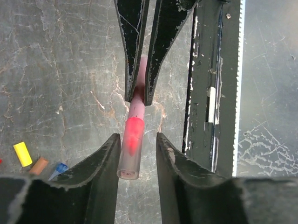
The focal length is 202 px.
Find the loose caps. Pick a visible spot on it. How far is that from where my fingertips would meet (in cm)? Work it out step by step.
Where the fingertips would meet: at (137, 138), depth ≈ 14.9 cm
Loose caps: at (23, 154), depth ≈ 25.4 cm
Ahead = object depth - fingertip depth = 25.4 - 14.9 = 10.5 cm
Right of the fingertips ≈ -14.7 cm
Down from the fingertips ≈ 3.4 cm
Total distance = √(ahead² + right² + down²) = √(10.5² + (-14.7)² + 3.4²) = 18.4 cm
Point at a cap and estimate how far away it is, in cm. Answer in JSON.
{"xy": [131, 154], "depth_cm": 11.6}
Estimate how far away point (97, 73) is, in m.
0.306
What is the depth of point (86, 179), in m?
0.072
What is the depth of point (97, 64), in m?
0.307
